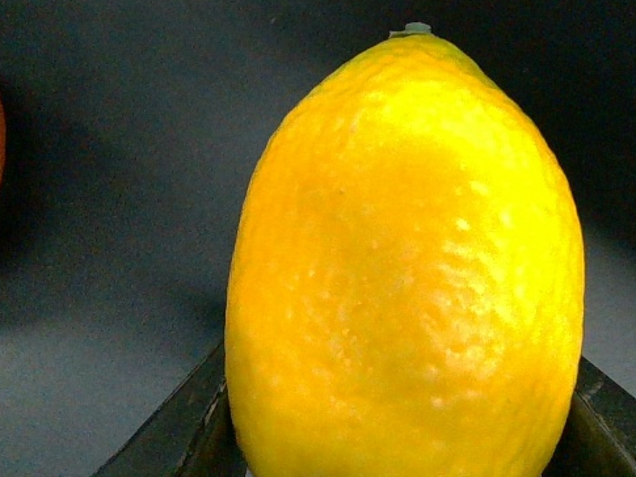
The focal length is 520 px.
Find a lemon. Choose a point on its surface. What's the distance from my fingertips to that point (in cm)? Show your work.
Where the fingertips would meet: pixel (381, 339), depth: about 10.0 cm
Lemon: pixel (407, 283), depth: about 6.2 cm
Forward = object depth - fingertip depth = 6.2 - 10.0 = -3.8 cm
Right of the fingertips: about 0.0 cm
Down from the fingertips: about -1.5 cm
Distance = sqrt(forward^2 + right^2 + down^2) = sqrt((-3.8)^2 + 0.0^2 + (-1.5)^2) = 4.1 cm
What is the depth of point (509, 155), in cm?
6.7
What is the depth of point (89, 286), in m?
0.148
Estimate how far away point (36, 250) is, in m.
0.149
